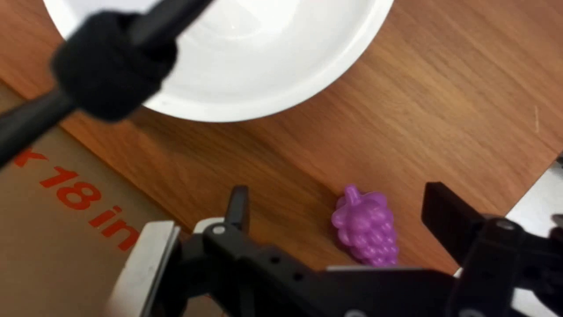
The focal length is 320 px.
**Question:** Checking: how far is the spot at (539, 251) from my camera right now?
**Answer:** I'd say 0.110 m.

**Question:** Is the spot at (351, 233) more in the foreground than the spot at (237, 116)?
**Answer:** No

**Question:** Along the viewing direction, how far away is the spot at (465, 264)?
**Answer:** Roughly 0.088 m from the viewpoint.

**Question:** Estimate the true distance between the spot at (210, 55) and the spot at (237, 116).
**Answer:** About 0.075 m apart.

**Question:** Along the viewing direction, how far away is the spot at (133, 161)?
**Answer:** The spot at (133, 161) sits about 0.266 m away.

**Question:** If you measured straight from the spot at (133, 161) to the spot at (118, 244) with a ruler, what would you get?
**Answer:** approx 0.069 m

